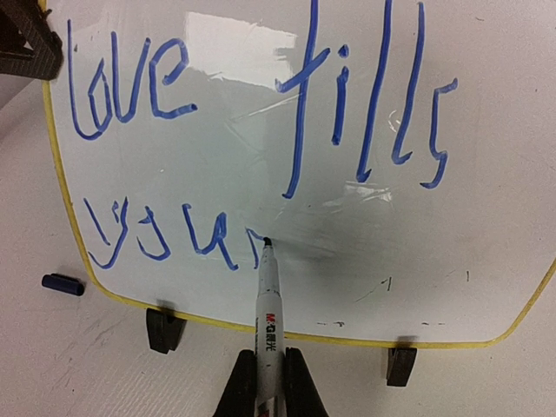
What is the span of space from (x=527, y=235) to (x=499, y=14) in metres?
0.11

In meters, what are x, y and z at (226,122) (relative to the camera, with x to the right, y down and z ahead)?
(-0.018, -0.036, 0.117)

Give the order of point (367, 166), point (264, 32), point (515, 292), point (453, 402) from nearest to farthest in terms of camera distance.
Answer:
point (264, 32)
point (367, 166)
point (515, 292)
point (453, 402)

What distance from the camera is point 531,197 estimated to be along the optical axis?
110mm

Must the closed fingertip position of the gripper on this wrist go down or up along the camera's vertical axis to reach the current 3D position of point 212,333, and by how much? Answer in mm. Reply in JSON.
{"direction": "down", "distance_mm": 35}

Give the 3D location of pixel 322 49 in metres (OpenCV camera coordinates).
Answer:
(0.019, -0.059, 0.097)

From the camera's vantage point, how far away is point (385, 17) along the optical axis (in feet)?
0.29

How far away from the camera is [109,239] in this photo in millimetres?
161

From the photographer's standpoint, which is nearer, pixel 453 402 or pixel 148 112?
pixel 148 112

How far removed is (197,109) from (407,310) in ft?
0.50

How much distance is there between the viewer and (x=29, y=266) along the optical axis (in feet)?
0.71

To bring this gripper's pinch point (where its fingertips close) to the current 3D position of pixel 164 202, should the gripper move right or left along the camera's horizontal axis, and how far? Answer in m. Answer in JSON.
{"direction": "left", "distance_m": 0.054}

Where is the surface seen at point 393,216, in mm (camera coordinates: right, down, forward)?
(55, 3, 127)

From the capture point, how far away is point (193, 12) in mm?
95

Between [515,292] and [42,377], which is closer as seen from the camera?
[515,292]

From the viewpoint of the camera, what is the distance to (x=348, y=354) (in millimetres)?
186

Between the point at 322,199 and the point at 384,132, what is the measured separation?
39 mm

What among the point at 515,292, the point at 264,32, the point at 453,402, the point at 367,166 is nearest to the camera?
the point at 264,32

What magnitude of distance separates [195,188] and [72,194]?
8.1 centimetres

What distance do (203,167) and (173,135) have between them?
0.064 feet

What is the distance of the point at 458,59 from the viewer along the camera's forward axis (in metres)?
0.09

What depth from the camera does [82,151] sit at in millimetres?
132

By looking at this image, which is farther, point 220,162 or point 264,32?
point 220,162

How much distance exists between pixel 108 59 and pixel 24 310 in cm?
23.3

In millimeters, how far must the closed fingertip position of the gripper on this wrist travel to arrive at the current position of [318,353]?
109

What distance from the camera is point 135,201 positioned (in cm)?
14.3

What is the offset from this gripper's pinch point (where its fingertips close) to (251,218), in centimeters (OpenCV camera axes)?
(-1.1, -4.8, 4.4)
